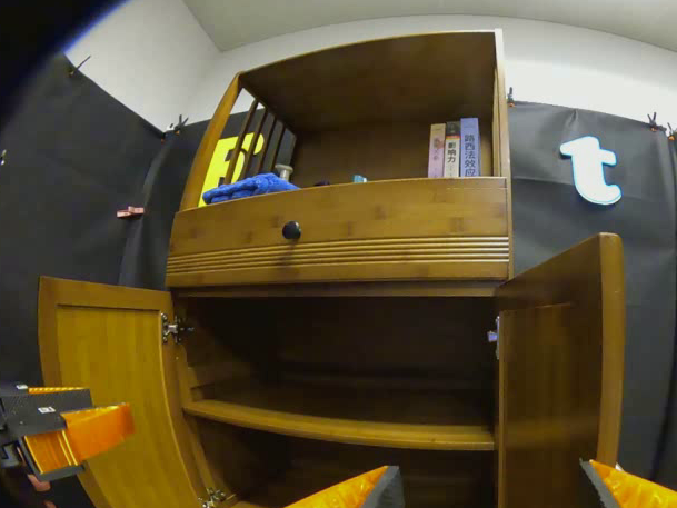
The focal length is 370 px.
> Tell me the distance between the camera and point (435, 80).
a. 77 cm
b. 43 cm
b.
> Find the distance between point (267, 417) and the camera.
a. 38 cm
b. 6 cm
c. 11 cm
d. 21 cm
a.
> In terms of distance from the camera, does point (271, 400) exceed point (332, 498)?
a. Yes
b. No
a.
> Point (350, 243) is it farther from camera than point (448, 163)?
a. No
b. Yes
a.
> I need the actual distance from point (271, 400) to point (435, 80), not the on-screen one.
a. 24 cm
b. 53 cm
c. 116 cm
b.
